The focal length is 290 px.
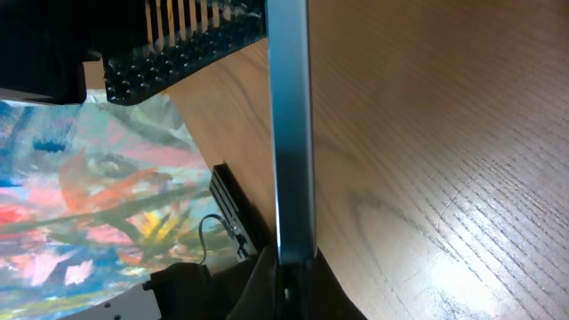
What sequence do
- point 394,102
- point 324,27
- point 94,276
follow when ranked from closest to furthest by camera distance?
point 394,102, point 324,27, point 94,276

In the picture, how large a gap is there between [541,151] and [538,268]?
0.227 feet

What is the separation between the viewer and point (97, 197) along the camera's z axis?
0.885m

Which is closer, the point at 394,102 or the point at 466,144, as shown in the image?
the point at 466,144

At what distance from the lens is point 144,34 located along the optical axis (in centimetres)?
11.3

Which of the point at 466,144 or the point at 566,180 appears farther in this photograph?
the point at 466,144

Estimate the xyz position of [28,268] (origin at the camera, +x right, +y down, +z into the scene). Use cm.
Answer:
(-82.4, 35.7, 93.0)

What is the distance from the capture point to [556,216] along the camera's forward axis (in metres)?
0.156

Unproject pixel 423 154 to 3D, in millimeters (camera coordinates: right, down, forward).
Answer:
(104, -3, 212)

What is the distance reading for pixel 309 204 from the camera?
77 millimetres

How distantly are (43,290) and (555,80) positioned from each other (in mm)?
1426

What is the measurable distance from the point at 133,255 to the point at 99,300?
311 millimetres

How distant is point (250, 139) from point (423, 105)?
0.852 feet

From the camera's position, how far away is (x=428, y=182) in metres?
0.212

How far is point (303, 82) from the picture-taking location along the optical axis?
0.072m

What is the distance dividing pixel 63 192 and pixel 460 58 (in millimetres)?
979

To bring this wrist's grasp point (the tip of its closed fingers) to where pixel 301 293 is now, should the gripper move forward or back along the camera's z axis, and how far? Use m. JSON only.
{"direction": "back", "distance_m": 0.029}

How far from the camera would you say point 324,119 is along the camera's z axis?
0.290 meters

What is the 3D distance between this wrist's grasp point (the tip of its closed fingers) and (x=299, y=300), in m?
0.031

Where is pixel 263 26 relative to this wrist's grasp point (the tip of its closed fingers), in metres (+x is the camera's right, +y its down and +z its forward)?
(-0.007, -0.086, 0.016)

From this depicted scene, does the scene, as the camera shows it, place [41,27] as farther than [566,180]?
No

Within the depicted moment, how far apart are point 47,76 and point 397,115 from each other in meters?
0.213

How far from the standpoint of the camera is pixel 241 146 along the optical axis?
1.465 ft

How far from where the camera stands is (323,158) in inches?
11.89

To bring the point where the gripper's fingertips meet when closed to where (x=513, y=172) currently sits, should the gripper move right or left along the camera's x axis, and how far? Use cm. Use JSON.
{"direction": "right", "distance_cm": 13.7}

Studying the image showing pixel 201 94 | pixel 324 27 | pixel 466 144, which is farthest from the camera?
pixel 201 94

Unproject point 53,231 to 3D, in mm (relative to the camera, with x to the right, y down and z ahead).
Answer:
(-706, 226, 884)
